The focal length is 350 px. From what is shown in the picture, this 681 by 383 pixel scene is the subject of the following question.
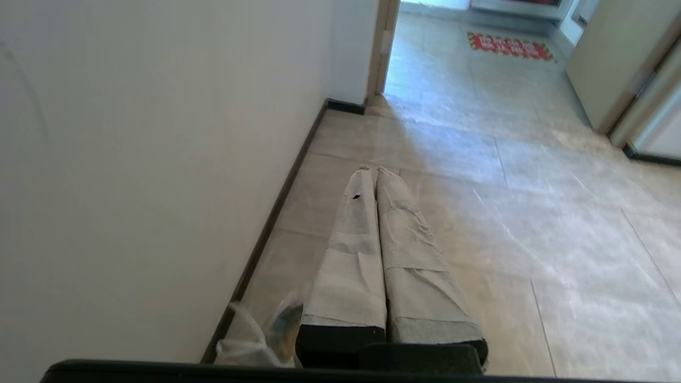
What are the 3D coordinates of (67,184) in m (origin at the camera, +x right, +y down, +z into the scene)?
(-0.268, -0.013, 0.338)

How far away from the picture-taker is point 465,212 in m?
1.213

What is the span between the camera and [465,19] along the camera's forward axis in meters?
3.048

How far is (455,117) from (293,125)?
3.102ft

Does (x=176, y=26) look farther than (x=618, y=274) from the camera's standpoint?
No

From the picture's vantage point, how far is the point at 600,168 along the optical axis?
58.24 inches

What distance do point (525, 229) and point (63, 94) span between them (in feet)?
4.108

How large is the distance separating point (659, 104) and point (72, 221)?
6.587ft

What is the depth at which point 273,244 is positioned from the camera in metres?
1.046

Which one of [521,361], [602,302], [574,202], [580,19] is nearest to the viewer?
[521,361]

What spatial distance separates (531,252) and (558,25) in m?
2.652

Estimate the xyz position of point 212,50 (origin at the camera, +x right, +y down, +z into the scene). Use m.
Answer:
(-0.205, -0.235, 0.552)

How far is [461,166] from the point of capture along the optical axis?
4.619 ft

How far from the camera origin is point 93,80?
1.121 ft

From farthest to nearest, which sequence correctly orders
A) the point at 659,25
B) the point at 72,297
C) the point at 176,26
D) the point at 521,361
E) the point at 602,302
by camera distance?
1. the point at 659,25
2. the point at 602,302
3. the point at 521,361
4. the point at 176,26
5. the point at 72,297

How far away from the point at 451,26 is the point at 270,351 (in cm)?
303.5

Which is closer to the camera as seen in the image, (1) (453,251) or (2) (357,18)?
(1) (453,251)

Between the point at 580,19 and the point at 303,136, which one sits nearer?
the point at 303,136

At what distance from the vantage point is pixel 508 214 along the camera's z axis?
48.05 inches

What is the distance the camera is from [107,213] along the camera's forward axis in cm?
39.7

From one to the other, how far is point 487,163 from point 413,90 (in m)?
0.684

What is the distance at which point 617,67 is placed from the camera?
1.671 metres

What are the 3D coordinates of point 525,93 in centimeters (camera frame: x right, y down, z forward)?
(107.6, -60.1, 199.2)
